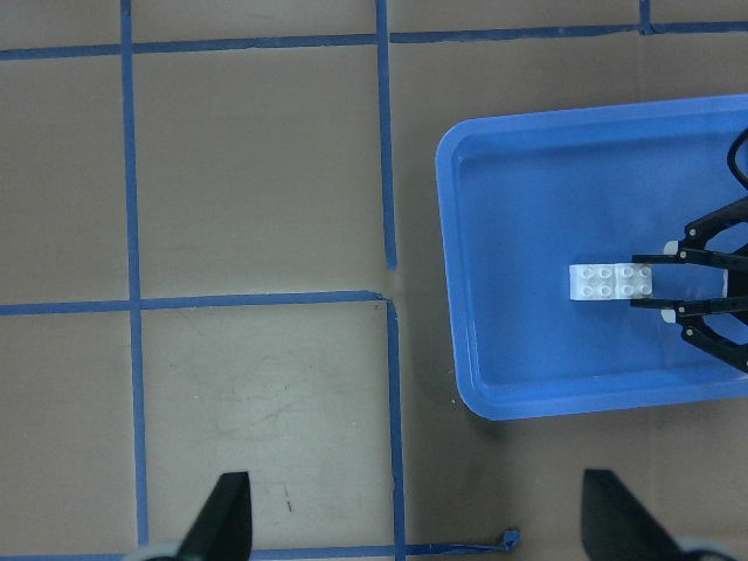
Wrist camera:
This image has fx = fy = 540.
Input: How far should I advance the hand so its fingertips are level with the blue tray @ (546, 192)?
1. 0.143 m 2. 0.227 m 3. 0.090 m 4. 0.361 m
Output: 4.
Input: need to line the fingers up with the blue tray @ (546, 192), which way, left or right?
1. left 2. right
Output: 2.
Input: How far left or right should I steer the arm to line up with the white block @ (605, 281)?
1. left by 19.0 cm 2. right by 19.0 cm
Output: 2.
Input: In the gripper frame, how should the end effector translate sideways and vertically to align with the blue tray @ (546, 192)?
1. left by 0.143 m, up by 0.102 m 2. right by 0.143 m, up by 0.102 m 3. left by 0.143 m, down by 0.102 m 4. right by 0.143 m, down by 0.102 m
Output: 2.
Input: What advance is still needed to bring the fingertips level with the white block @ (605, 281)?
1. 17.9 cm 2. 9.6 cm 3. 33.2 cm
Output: 3.
